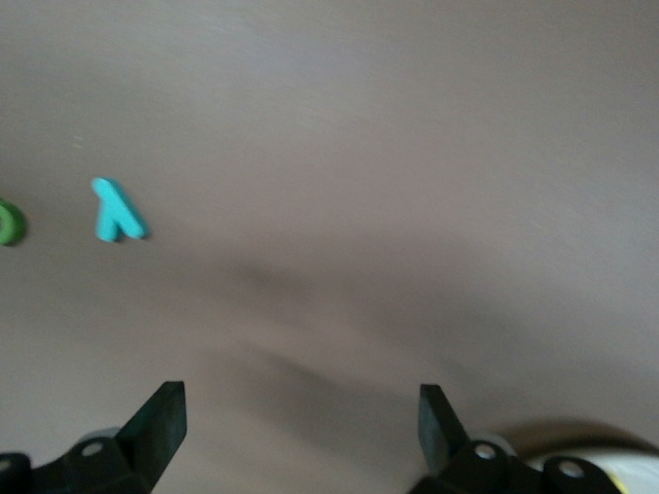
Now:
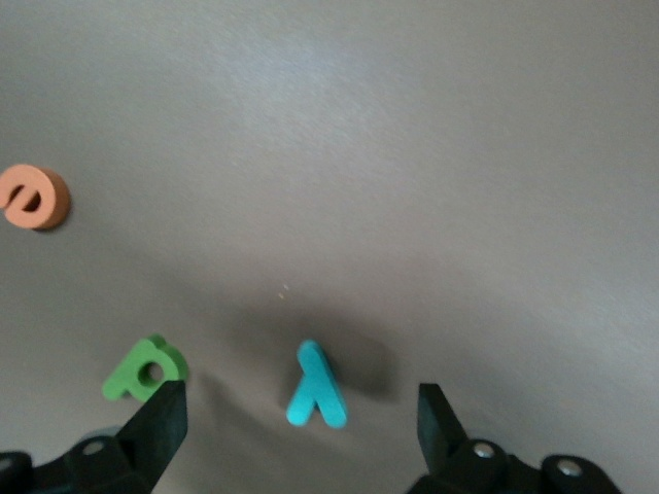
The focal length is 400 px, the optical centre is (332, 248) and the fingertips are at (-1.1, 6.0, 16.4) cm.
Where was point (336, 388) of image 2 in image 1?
[131, 209]
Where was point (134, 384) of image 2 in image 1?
out of view
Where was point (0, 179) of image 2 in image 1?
out of view
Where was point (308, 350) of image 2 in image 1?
[99, 180]
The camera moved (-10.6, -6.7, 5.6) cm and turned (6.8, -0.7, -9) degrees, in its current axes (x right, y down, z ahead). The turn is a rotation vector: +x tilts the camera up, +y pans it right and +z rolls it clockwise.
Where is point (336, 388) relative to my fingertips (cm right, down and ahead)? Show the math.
Match in image 1: (131, 209)
Lens distortion: small
Without the rotation = (131, 209) rotated by (-6.8, 0.7, 9) degrees = (144, 226)
Disparity in x = 144 − 336 = -192 px
Pixels from centre = 144 − 332 = -188 px
Depth = (focal length × move right − pixels from centre × move ahead) ÷ disparity = (400 × (-10.6) − (-188) × 5.6) ÷ (-192) = (-4240 − (-1052.8)) ÷ (-192) = -3187.2 ÷ (-192) = 16.6 cm
Right of the camera = (x − centre x) × depth ÷ focal length = (336 − 332) × 16.6 ÷ 400 = 0.2 cm
Down from the camera = (y − centre y) × depth ÷ focal length = (388 − 248) × 16.6 ÷ 400 = 5.8 cm
Offset = (right, down, depth) − fingertips = (0.2, 5.8, 16.6) − (-1.1, 6.0, 16.4) = (1.3, -0.2, 0.2) cm
Would the fingertips close on that exact spot? yes
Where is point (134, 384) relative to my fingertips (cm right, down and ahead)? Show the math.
Match in image 1: out of view, so can't triangulate
Depth ≈ 16.2 cm
Right of the camera = (x − centre x) × depth ÷ focal length = (134 − 332) × 16.2 ÷ 400 = -8.0 cm
Down from the camera = (y − centre y) × depth ÷ focal length = (384 − 248) × 16.2 ÷ 400 = 5.5 cm
Offset = (right, down, depth) − fingertips = (-8.0, 5.5, 16.2) − (-1.1, 6.0, 16.4) = (-6.9, -0.5, -0.2) cm
Would the fingertips close on that exact spot? no
